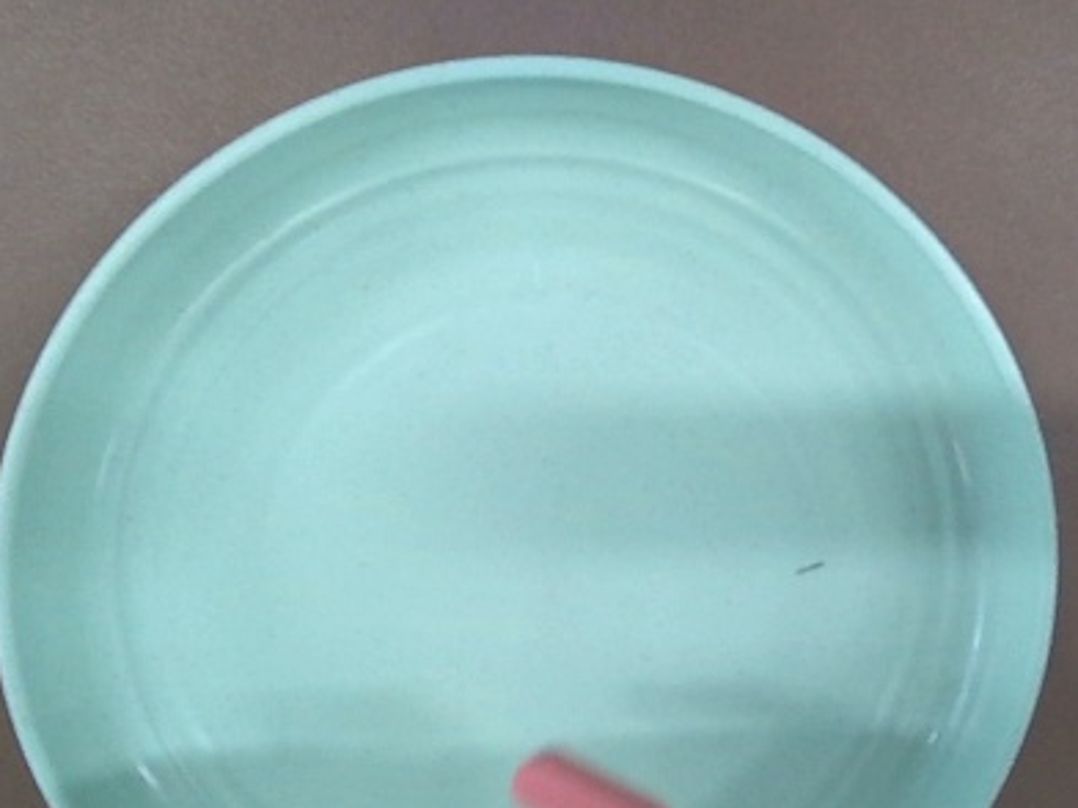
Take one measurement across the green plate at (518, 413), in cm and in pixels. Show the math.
Real span ~ 19.8 cm
Edge pixels: (17, 407), (1033, 712)
Span in the image = sqrt((1033 - 17)**2 + (712 - 407)**2) = 1061 px
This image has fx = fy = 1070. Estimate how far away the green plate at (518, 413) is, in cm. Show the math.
Depth = focal length * real span / span in the image = 1070 * 19.8 / 1061 = 20.0 cm
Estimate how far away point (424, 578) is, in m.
0.216
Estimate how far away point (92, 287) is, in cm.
17.6
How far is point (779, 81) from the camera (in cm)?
20.9
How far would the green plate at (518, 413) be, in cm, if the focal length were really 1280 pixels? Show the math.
Depth = focal length * real span / span in the image = 1280 * 19.8 / 1061 = 23.9 cm
